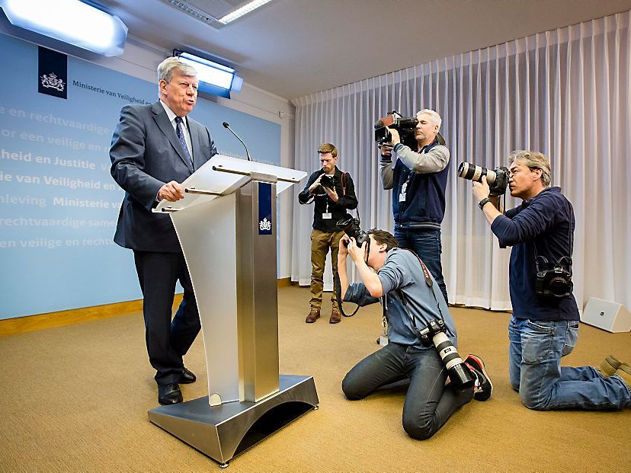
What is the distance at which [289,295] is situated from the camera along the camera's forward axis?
497cm

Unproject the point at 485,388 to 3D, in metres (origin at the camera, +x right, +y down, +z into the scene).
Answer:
(0.77, 0.69, 1.76)

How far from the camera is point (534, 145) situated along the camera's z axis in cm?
389

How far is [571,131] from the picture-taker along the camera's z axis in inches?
144

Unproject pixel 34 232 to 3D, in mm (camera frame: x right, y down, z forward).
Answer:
(-2304, -31, 3376)

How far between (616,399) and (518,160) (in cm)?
118

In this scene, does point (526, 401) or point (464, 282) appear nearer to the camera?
point (526, 401)

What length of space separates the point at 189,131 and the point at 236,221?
0.77 m

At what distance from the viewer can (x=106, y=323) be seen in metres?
3.61

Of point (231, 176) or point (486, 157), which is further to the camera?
point (486, 157)

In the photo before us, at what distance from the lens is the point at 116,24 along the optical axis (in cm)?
349

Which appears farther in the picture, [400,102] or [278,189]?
[400,102]

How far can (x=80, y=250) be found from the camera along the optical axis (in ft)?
12.0

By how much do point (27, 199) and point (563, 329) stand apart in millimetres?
3876

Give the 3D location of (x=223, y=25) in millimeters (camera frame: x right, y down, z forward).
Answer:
(-850, -1966, 3732)

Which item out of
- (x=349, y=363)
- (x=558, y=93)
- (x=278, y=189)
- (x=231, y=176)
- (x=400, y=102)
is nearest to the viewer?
(x=231, y=176)

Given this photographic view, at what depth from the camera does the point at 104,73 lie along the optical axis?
3.82 metres

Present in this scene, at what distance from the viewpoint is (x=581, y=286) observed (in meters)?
3.56

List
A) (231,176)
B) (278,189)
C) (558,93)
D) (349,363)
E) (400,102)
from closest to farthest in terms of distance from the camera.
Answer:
1. (231,176)
2. (278,189)
3. (349,363)
4. (558,93)
5. (400,102)

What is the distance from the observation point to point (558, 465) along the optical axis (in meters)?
1.34

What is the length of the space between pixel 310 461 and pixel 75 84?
373cm

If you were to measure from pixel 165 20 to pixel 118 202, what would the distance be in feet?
5.70

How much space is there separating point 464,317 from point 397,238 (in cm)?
154
